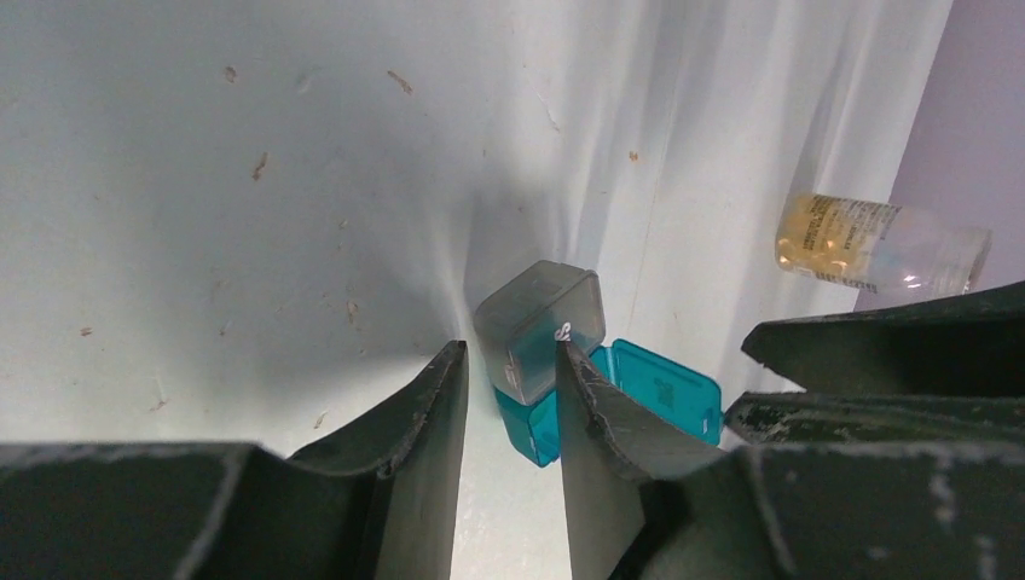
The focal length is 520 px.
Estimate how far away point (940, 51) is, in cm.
52.7
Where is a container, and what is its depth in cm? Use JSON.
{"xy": [880, 248], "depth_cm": 28.3}
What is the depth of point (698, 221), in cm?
24.1
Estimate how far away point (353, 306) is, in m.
0.127
